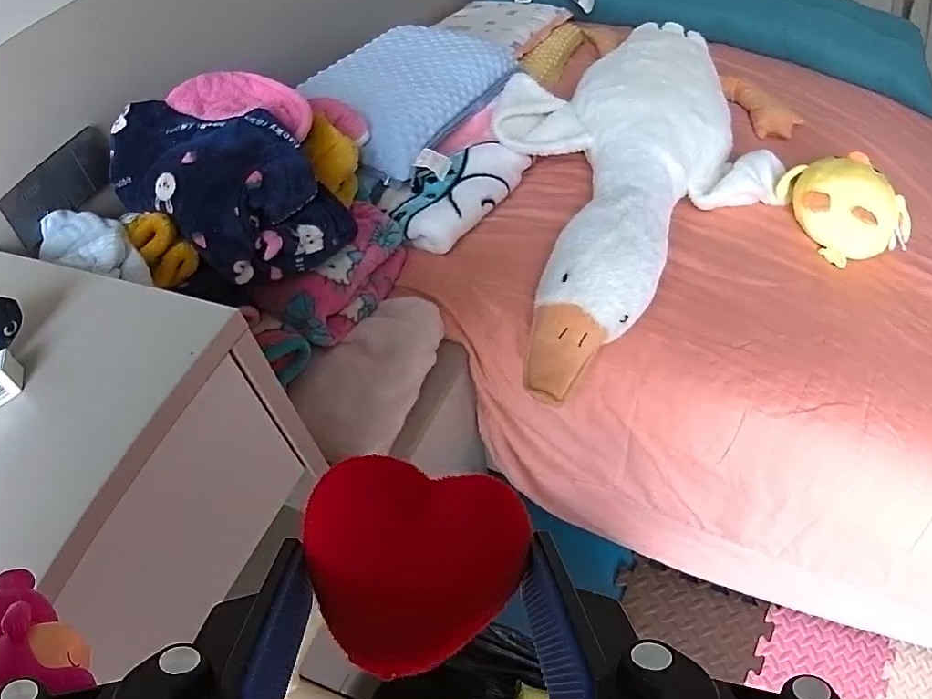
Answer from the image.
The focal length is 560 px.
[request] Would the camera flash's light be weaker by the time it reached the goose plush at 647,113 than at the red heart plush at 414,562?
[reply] yes
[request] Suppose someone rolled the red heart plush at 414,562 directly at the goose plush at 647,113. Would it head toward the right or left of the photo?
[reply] right
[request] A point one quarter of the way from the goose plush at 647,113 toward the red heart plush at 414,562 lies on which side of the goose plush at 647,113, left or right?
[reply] left
